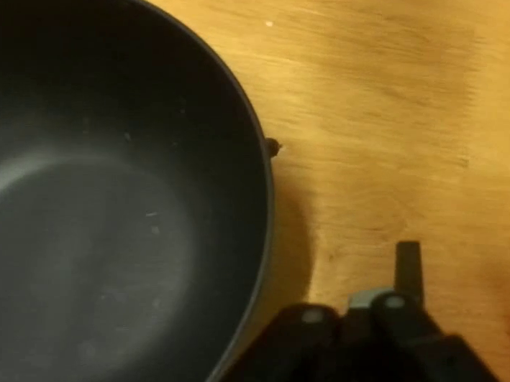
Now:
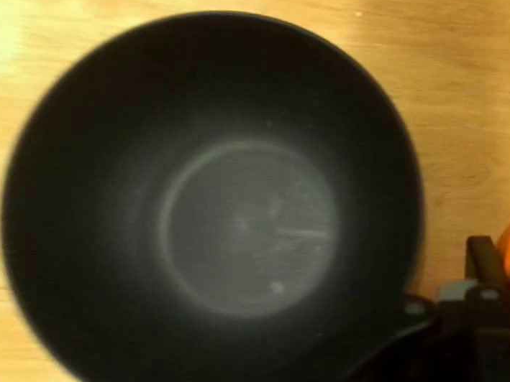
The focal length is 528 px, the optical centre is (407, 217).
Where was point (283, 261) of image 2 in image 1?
[107, 315]
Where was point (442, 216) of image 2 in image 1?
[334, 275]
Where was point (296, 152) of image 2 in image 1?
[155, 174]
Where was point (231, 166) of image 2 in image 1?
[64, 184]
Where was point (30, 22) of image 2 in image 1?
out of view
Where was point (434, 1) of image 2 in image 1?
[360, 20]
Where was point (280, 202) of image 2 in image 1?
[120, 236]
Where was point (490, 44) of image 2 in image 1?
[422, 74]
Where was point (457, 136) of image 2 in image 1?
[368, 176]
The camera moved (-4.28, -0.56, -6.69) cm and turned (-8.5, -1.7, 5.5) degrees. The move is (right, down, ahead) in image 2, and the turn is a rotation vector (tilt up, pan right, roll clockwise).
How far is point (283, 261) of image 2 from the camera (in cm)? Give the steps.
Match in image 1: (107, 315)
Lens distortion: small
Corrected for the turn = (107, 315) rotated by (8.5, 1.7, -5.5) degrees = (140, 261)
Disparity in x = 140 - 283 = -143 px
Pixels from centre = 140 - 407 = -267 px
Depth = (focal length * move right - pixels from centre * move ahead) / disparity = (528 * (-4.28) - (-267) * (-6.69)) / (-143) = (-2259.84 - 1786.23) / (-143) = -4046.07 / (-143) = 28.3 cm
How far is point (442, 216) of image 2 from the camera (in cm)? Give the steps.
Match in image 1: (334, 275)
Lens distortion: small
Corrected for the turn = (334, 275) rotated by (8.5, 1.7, -5.5) degrees = (352, 202)
Disparity in x = 352 - 442 = -90 px
Pixels from centre = 352 - 407 = -55 px
Depth = (focal length * move right - pixels from centre * move ahead) / disparity = (528 * (-4.28) - (-55) * (-6.69)) / (-90) = (-2259.84 - 367.95) / (-90) = -2627.79 / (-90) = 29.2 cm
